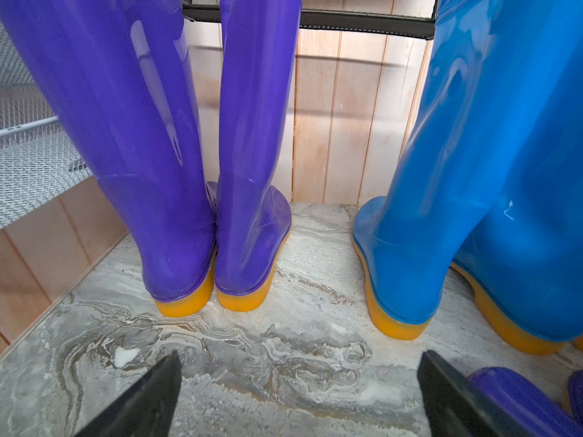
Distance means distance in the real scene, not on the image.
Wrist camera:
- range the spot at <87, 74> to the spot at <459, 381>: 20.7 cm.
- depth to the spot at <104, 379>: 20.5 cm.
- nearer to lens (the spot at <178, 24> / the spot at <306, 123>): The spot at <178, 24>.
